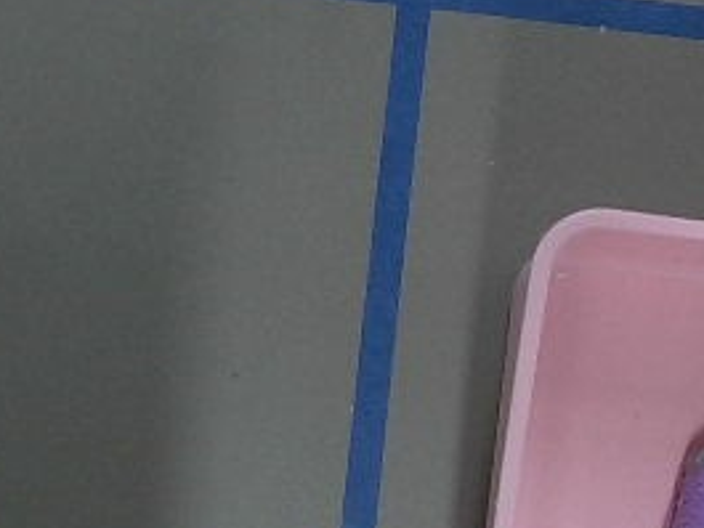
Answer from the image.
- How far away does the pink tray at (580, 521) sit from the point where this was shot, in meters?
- 0.363 meters
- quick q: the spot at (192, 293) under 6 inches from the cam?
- no
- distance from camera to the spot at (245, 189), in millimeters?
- 364 millimeters
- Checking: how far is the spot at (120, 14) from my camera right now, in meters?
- 0.364 meters
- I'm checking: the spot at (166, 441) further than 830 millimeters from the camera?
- no
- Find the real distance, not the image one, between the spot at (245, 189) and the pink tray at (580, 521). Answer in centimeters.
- 14.0 centimeters
